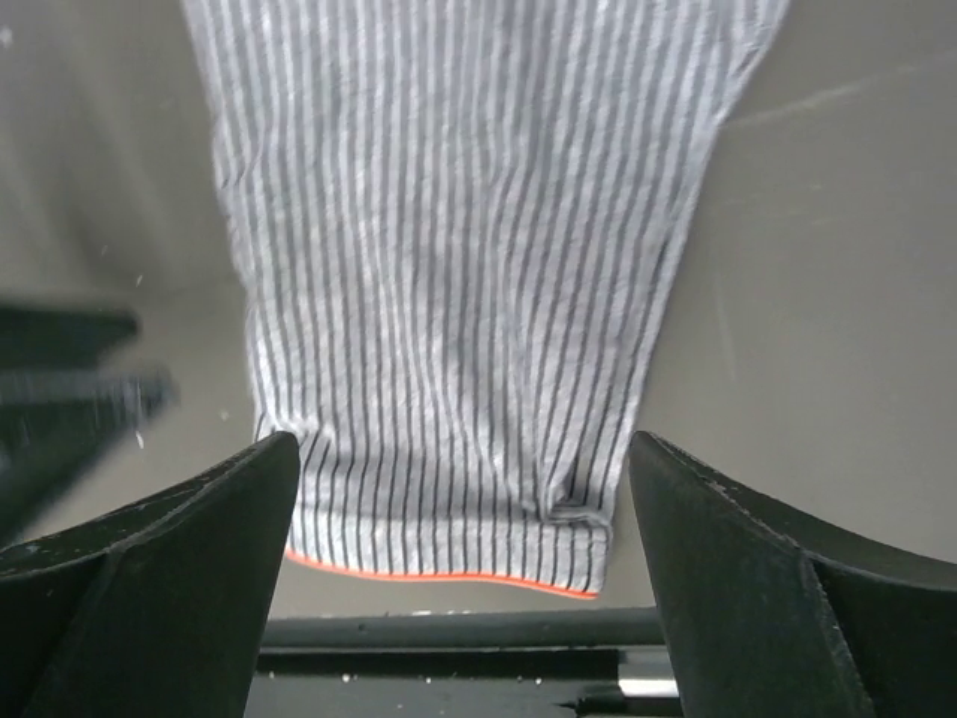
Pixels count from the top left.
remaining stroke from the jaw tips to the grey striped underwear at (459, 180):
9.9 centimeters
